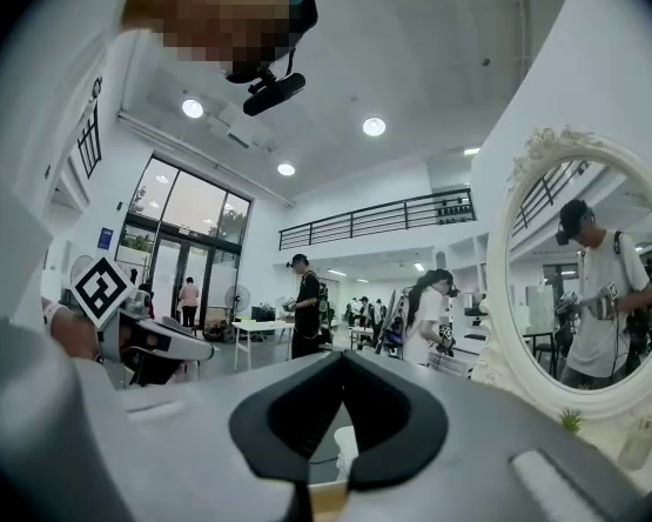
### Going by depth from the camera, is the point at x=267, y=180 the nearer one relative to the point at x=223, y=133?
No

### Find the distance between the point at x=221, y=154 and the point at x=223, y=133. Roughly is fine.
0.8 meters

### What is the distance between the camera and the point at x=411, y=146? Roughly is fine.
3.8 meters

### closer one? the point at x=437, y=340 / the point at x=221, y=154
The point at x=437, y=340

### Which sits in front relative to the camera, the point at x=354, y=168 or the point at x=388, y=128?
The point at x=388, y=128

